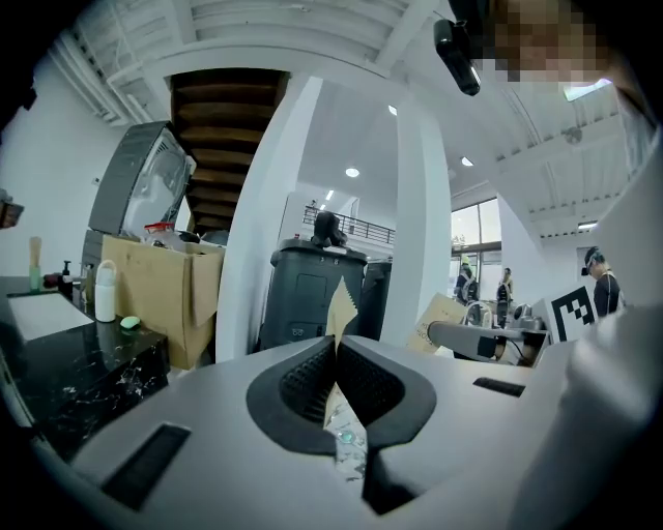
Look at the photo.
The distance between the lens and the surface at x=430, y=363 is 6 centimeters.
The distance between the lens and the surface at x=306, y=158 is 532 centimeters.
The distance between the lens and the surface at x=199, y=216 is 201 centimeters.
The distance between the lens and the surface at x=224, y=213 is 195 centimeters.
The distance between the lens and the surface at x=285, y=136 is 79 centimeters.
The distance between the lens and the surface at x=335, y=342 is 10 centimeters.
